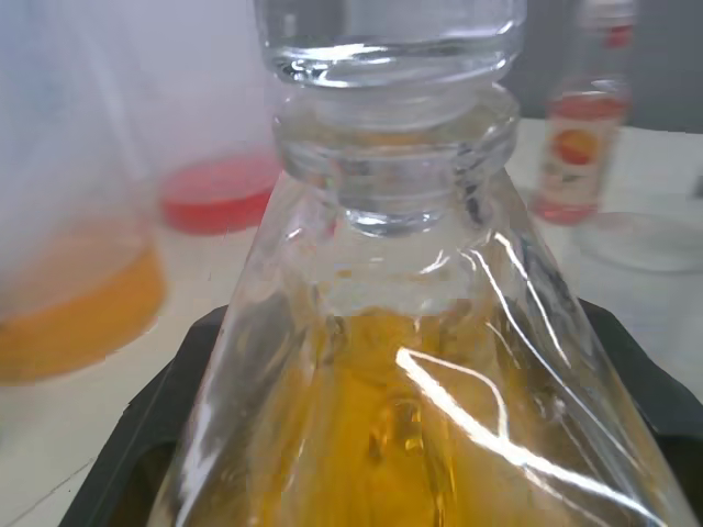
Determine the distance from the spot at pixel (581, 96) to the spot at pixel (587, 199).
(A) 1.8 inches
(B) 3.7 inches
B
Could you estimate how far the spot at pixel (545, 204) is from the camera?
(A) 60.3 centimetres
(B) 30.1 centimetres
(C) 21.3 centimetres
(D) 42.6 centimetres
D
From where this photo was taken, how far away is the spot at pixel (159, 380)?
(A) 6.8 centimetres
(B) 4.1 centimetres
A
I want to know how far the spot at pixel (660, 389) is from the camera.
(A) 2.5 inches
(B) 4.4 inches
A
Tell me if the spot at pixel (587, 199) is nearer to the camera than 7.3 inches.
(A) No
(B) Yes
A
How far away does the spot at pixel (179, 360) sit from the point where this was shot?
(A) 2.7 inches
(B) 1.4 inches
A
